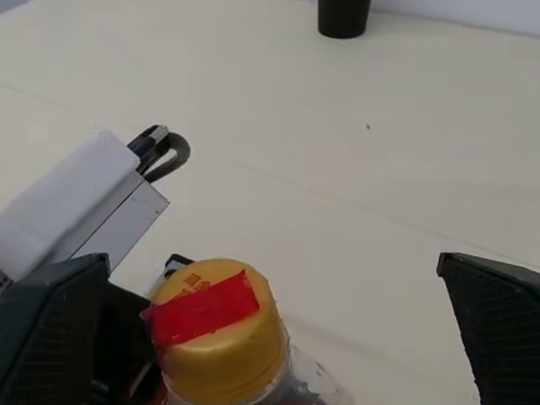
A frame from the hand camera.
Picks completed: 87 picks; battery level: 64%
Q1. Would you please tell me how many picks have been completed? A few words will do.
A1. 87 picks

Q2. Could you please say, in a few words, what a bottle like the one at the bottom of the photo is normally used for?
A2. Holding liquids

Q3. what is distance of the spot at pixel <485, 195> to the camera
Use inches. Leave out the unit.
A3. 15.6

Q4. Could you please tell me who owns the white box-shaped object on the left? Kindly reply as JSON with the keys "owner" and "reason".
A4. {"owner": null, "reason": "The photo can't show who owns it."}

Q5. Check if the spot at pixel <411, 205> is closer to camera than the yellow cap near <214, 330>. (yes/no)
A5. no

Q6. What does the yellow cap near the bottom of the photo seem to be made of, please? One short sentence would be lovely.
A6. The yellow cap seems to be made of plastic.

